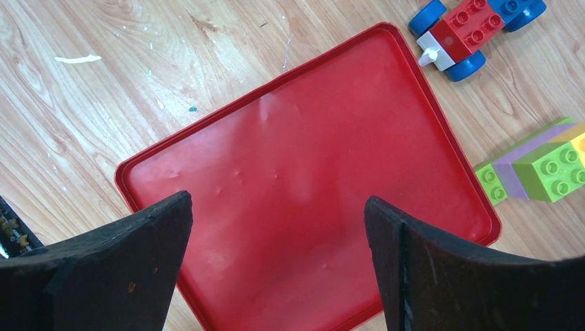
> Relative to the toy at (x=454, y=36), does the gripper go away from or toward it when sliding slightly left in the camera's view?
away from
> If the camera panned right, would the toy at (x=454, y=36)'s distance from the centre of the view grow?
no
